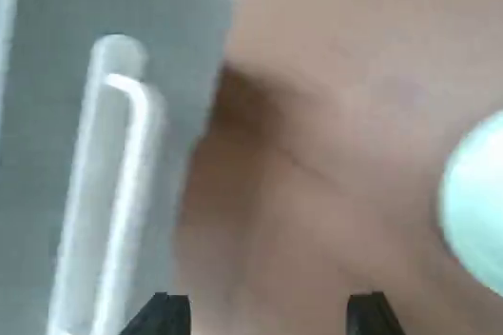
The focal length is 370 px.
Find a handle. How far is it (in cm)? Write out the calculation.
Location: (113, 167)
Edge pixels: (68, 198), (146, 211)
Span in the image = √((146 - 68)² + (211 - 198)²) = 79 px
True span ≈ 4.4 cm
Distance = focal length · true span / span in the image = 370 · 4.4 / 79 = 20.6 cm
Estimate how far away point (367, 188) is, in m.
0.400
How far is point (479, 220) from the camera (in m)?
0.350
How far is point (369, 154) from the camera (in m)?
0.396
